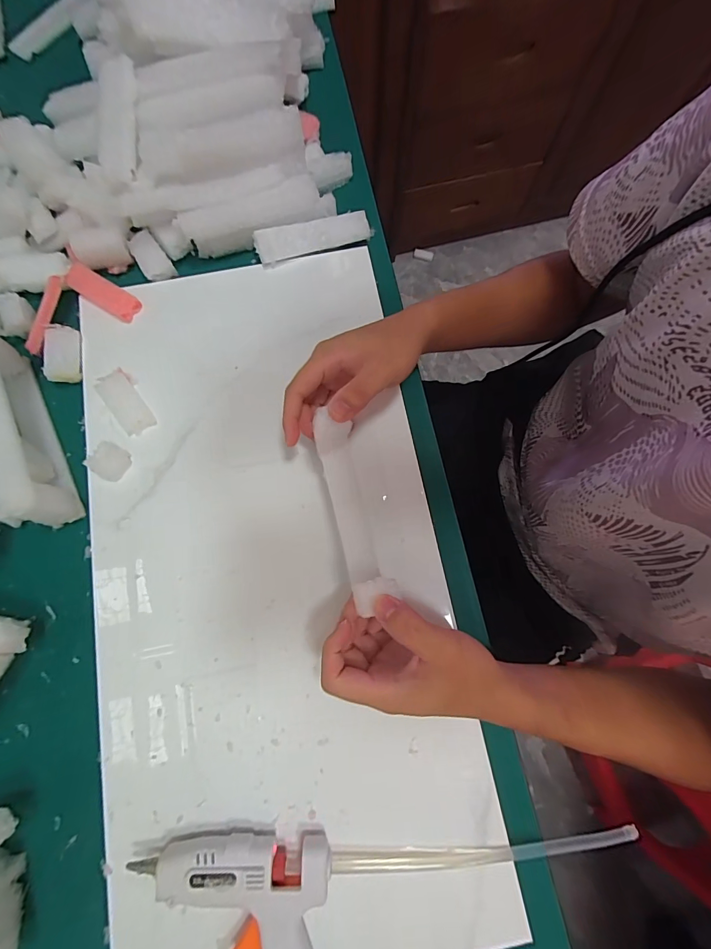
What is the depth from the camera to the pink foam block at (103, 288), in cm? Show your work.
Opposite edges: (67, 271), (137, 314)
True span across the view ≈ 8.3 cm
Span in pixels = √((137 − 67)² + (314 − 271)²) = 82 px
Focal length ≈ 380 px
Depth = focal length × true span / span in pixels = 380 × 8.3 / 82 = 38.5 cm
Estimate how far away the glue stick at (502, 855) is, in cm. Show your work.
Opposite edges: (330, 865), (639, 839)
True span across the view ≈ 23.2 cm
Span in pixels = √((639 − 330)² + (865 − 839)²) = 310 px
Depth = focal length × true span / span in pixels = 380 × 23.2 / 310 = 28.4 cm
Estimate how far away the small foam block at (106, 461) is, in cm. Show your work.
Opposite edges: (94, 449), (125, 473)
True span across the view ≈ 3.6 cm
Span in pixels = √((125 − 94)² + (473 − 449)²) = 39 px
Depth = focal length × true span / span in pixels = 380 × 3.6 / 39 = 35.1 cm
